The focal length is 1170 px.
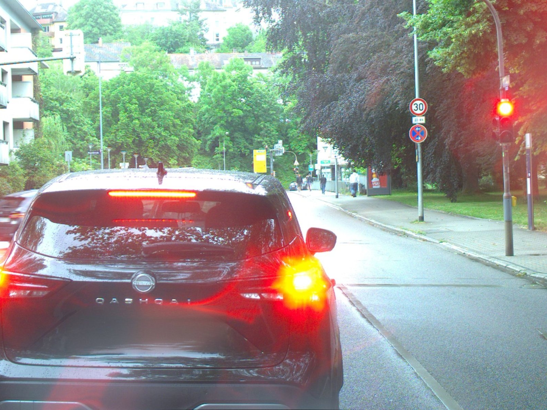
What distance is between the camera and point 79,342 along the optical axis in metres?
5.22

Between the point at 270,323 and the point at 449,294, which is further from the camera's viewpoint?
the point at 449,294

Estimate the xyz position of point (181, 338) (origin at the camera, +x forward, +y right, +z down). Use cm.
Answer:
(511, -40, 58)

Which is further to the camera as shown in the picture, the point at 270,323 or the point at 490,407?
the point at 490,407

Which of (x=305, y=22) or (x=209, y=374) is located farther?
(x=305, y=22)

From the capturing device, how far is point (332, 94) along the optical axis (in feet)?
194

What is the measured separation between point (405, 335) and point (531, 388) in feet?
10.5

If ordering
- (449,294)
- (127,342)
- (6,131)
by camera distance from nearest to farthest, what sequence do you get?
(127,342) → (449,294) → (6,131)

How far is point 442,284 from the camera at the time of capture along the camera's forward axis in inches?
721

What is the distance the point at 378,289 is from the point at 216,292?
12110 millimetres

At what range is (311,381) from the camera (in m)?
5.14

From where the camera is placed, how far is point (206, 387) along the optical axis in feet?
16.6

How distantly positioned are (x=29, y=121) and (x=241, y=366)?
6638 cm

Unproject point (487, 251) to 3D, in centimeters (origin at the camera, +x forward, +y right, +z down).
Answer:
(2539, 462, 100)

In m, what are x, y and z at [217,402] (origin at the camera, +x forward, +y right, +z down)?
(5.04, -0.24, 0.85)

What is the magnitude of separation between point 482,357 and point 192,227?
19.8ft

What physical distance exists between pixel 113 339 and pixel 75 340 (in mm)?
168

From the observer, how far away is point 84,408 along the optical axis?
507cm

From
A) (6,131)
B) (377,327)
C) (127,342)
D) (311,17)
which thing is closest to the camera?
(127,342)

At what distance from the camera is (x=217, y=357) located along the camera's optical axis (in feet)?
16.9

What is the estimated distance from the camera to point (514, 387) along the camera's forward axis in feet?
29.6

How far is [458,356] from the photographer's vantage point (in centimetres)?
1075

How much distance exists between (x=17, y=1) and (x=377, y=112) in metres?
24.0
